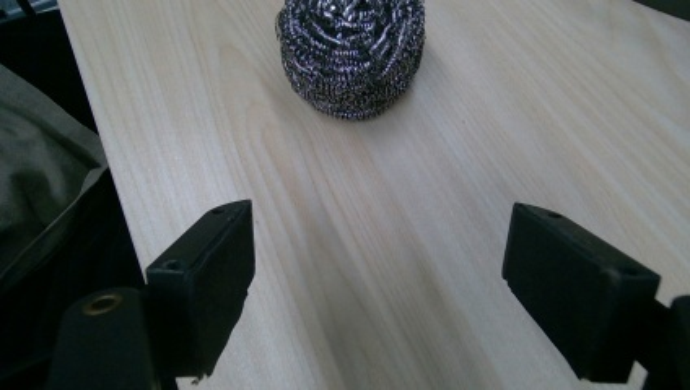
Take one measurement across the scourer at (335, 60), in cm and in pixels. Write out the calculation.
Real span ≈ 5.5 cm
Edges: (282, 60), (420, 60)
Apparent span = 420 - 282 = 138 px
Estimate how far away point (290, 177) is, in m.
0.15
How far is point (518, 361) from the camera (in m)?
0.13
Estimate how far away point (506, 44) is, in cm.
16.8
